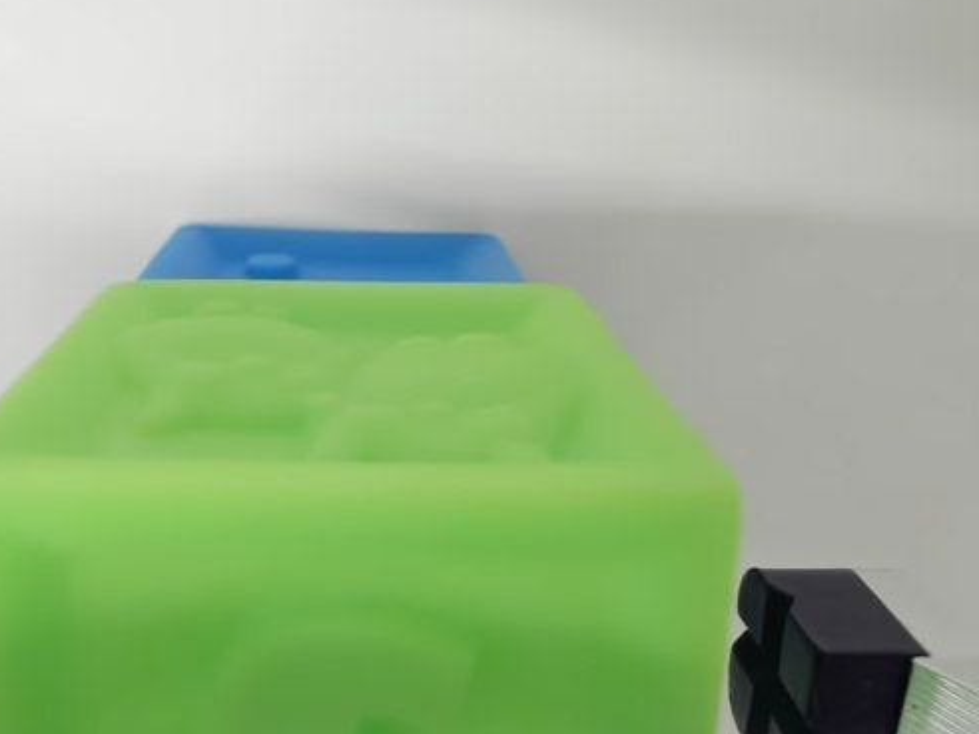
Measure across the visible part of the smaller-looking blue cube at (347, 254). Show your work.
Actual span ≈ 5.4 cm
Edges: (158, 251), (511, 257)
Span in the image = √((511 - 158)² + (257 - 251)²) = 353 px
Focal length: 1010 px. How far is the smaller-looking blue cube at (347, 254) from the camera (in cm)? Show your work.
Distance from the camera = focal length · actual span / span in the image = 1010 · 5.4 / 353 = 15.5 cm
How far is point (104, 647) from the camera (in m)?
0.070
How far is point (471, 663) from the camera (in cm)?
7.3
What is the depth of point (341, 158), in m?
0.163
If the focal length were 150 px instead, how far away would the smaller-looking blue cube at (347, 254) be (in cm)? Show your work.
Distance from the camera = focal length · actual span / span in the image = 150 · 5.4 / 353 = 2.3 cm
